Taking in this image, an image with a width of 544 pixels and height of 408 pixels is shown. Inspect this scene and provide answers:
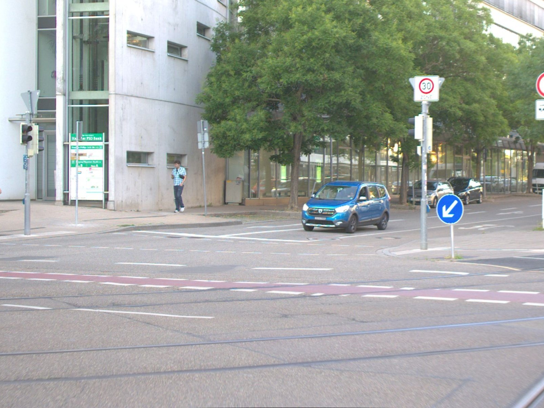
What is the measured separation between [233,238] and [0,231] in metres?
7.34

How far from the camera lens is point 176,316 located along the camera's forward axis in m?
14.2

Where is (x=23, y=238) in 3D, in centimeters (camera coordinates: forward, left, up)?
(3335, 708, -97)

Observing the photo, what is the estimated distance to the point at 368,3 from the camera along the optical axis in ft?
146

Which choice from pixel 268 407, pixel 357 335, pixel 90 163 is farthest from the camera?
pixel 90 163

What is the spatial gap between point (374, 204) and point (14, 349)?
90.9 ft

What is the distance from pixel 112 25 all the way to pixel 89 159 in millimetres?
10473

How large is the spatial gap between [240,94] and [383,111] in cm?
563

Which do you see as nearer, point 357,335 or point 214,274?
point 357,335

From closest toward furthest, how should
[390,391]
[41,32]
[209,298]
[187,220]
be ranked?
[390,391], [209,298], [187,220], [41,32]

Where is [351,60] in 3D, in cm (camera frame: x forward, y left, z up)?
(4329, -294, 533)

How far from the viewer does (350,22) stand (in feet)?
143

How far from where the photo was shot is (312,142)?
4847cm

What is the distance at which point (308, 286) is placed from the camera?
18835mm

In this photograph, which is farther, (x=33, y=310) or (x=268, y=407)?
(x=33, y=310)

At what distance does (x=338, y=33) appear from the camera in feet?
138

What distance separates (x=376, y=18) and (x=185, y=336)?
33434 mm

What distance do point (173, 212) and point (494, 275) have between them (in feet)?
84.2

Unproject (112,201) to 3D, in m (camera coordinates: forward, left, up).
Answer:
(41.83, 5.71, 0.09)

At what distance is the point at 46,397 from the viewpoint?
8714mm

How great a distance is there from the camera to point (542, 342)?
38.8 feet

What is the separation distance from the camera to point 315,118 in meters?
44.2

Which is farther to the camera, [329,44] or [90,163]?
[329,44]
